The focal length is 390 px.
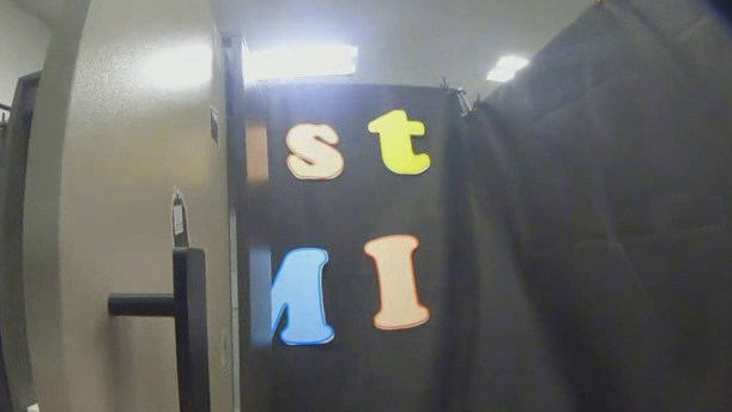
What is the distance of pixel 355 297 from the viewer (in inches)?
42.94

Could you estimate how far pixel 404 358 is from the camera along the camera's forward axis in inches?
41.24

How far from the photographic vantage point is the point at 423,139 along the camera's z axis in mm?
1288

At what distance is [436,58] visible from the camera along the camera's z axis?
9.206 feet

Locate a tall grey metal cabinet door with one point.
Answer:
(127,225)

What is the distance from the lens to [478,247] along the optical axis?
1.133 meters

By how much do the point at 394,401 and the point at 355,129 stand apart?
96.0 centimetres

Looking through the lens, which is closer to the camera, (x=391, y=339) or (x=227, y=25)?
(x=391, y=339)

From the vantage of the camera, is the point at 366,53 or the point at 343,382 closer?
the point at 343,382

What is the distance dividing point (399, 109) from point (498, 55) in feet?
6.320

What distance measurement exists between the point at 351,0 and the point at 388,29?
0.392 meters

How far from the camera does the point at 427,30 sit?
2.481 meters

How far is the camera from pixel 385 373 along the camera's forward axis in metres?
1.028

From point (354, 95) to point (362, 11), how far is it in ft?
4.589

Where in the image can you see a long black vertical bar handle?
(191, 370)

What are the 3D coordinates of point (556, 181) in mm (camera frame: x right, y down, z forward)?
(517, -98, 966)

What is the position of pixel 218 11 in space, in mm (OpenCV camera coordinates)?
(-788, -1487, 2128)

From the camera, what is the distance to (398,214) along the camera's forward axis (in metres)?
1.189

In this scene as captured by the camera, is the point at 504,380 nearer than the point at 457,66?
Yes
